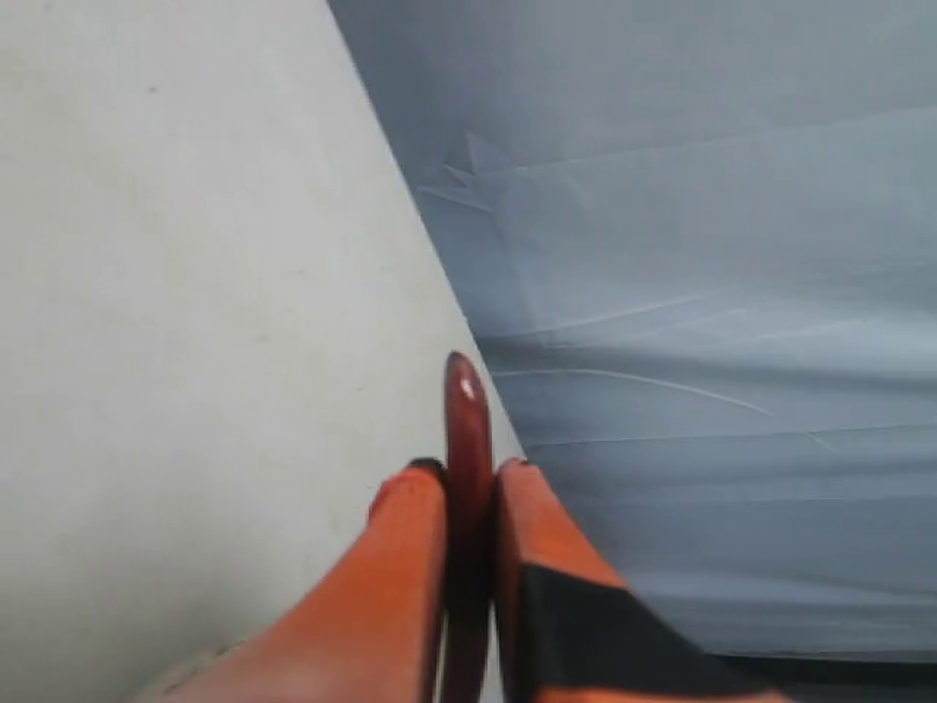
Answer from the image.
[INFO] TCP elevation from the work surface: 0.095 m
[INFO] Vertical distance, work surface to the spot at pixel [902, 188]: 0.326 m
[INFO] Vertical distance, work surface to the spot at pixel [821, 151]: 0.262 m
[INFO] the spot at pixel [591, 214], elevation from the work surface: 0.097 m
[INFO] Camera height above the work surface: 0.121 m
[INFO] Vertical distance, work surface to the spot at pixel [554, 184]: 0.071 m
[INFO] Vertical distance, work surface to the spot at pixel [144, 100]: 0.000 m
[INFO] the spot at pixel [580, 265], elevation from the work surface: 0.083 m
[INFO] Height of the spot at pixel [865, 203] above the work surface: 0.303 m
